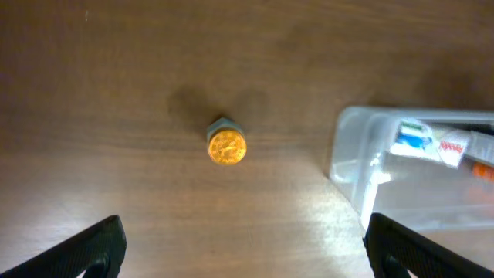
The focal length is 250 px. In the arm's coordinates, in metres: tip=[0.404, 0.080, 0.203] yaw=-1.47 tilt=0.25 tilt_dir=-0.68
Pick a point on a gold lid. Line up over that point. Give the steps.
Gold lid: at (227, 147)
Where the gripper would land: (217, 122)
Offset right in the image ≈ 0.008 m
Offset up in the image ≈ -0.022 m
Image right, in the arm's axes = (cos(yaw), sin(yaw)) = (cos(-1.47), sin(-1.47)) = (0.101, -0.995)
Image up, in the arm's axes = (-sin(yaw), cos(yaw)) = (0.995, 0.101)
Move = offset right * image right + offset up * image up = 0.008 * (0.101, -0.995) + (-0.022) * (0.995, 0.101) = (-0.021, -0.010) m
Goal = tip + move = (0.404, 0.080) + (-0.021, -0.010) = (0.383, 0.070) m
Length of the move = sqrt((-0.021)^2 + (-0.010)^2) = 0.023 m
Lined up to begin with (within 0.02 m)? 0.023 >= 0.02, so no
